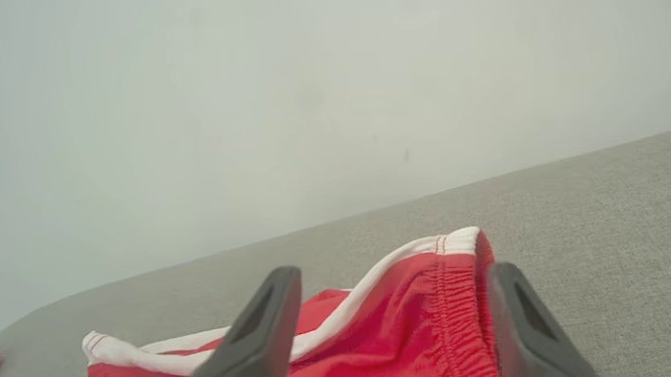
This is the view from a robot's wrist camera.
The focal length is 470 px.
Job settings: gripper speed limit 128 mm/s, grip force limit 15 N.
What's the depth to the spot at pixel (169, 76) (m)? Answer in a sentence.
The spot at pixel (169, 76) is at a depth of 0.703 m.
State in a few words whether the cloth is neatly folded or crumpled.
Loosely crumpled
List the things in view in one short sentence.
In view are a red garment with white trim, a grey fabric-like surface, a pale wall and two dark gripper fingers.
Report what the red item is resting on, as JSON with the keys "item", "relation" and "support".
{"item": "red and white fabric item", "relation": "on", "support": "grey surface"}
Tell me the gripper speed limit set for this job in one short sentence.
The gripper speed limit is 128 mm/s.
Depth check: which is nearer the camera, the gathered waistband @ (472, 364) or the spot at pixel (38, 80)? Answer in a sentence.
Between the gathered waistband @ (472, 364) and the spot at pixel (38, 80), the lens is nearest to the gathered waistband @ (472, 364).
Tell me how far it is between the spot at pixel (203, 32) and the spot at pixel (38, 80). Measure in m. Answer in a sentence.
The distance of the spot at pixel (203, 32) from the spot at pixel (38, 80) is about 0.279 m.
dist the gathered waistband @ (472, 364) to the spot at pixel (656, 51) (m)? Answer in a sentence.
The gathered waistband @ (472, 364) and the spot at pixel (656, 51) sit about 0.530 m from each other.
